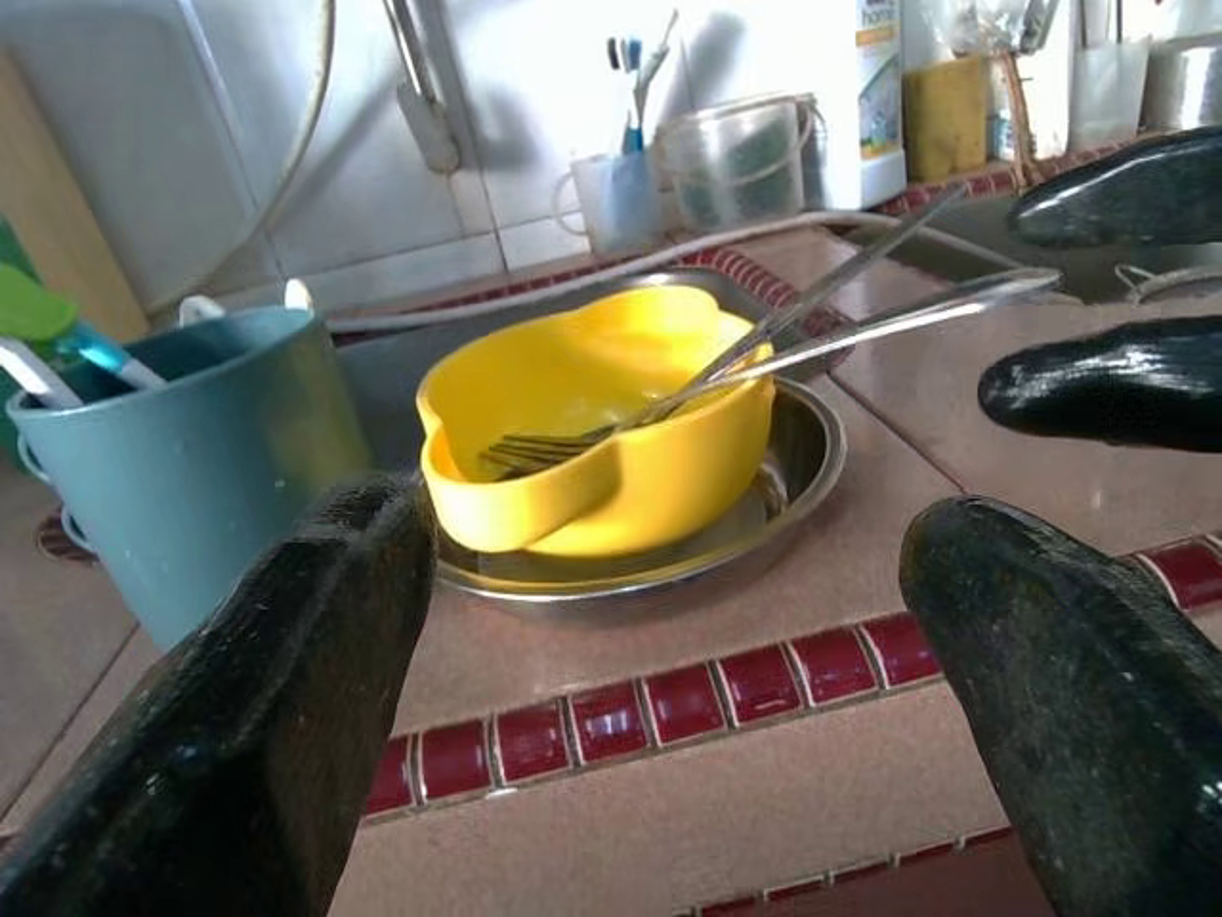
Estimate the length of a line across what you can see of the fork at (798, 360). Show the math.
Actual size ≈ 17.7 cm
Edges: (495, 463), (1059, 273)
Size in pixels = √((1059 − 495)² + (463 − 273)²) = 595 px
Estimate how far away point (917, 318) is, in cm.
18.4
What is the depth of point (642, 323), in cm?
29.9
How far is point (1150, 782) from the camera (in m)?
0.06
